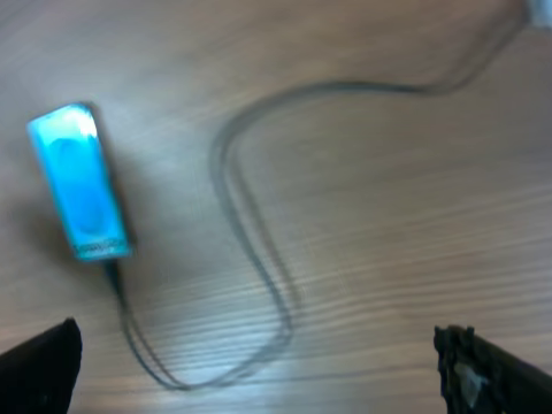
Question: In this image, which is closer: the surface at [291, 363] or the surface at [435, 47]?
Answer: the surface at [435, 47]

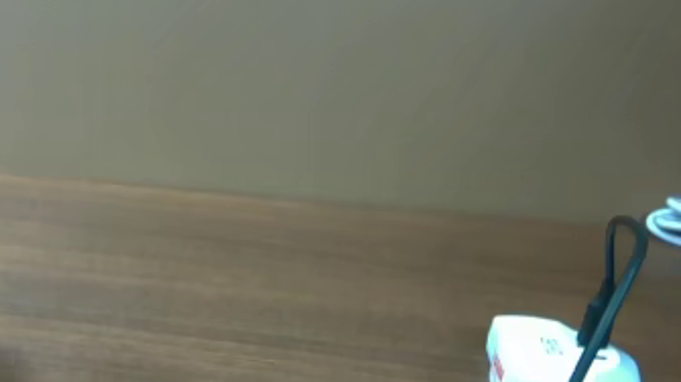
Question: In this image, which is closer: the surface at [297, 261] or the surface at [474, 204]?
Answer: the surface at [297, 261]

